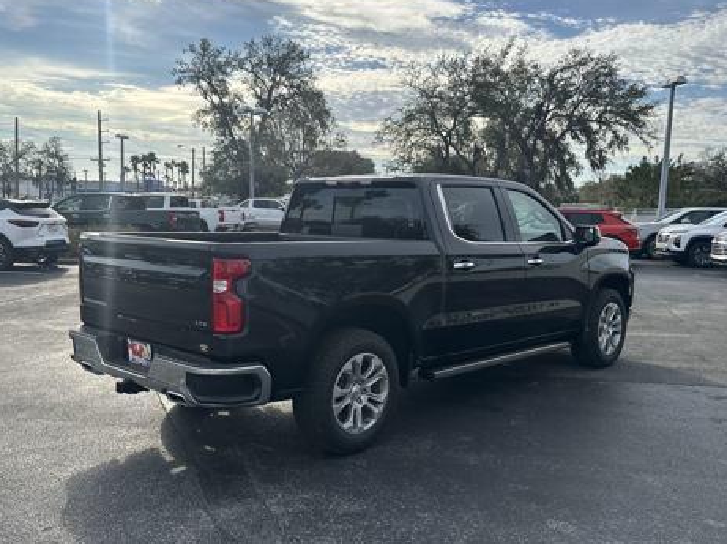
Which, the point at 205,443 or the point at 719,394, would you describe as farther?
the point at 719,394

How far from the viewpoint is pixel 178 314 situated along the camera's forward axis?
4.27 meters

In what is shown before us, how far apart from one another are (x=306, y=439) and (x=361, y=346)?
70cm

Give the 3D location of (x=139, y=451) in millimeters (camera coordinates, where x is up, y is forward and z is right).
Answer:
(-1190, 4646, -1482)

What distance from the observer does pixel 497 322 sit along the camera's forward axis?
5.78m

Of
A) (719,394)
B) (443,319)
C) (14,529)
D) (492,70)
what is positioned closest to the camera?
(14,529)

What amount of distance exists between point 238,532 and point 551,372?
14.3 ft

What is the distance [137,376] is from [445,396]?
2.79m

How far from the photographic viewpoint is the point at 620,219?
1977 cm

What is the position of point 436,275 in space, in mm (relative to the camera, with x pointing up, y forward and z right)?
(-24, 5156, 524)

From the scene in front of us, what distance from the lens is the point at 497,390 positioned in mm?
6411

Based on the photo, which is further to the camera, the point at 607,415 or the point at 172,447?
the point at 607,415

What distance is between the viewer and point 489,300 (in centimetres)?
565

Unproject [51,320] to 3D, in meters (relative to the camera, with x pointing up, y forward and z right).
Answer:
(-0.65, 9.42, -4.17)

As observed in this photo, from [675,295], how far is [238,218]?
54.7 feet

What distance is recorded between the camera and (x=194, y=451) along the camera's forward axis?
4676 mm

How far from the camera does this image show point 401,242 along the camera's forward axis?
505 cm

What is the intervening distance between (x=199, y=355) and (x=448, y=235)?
2.09m

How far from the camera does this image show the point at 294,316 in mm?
4273

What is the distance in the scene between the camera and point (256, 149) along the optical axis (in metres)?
50.4

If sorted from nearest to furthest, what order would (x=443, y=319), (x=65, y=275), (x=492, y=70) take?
(x=443, y=319), (x=65, y=275), (x=492, y=70)

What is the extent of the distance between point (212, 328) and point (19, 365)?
12.8 feet
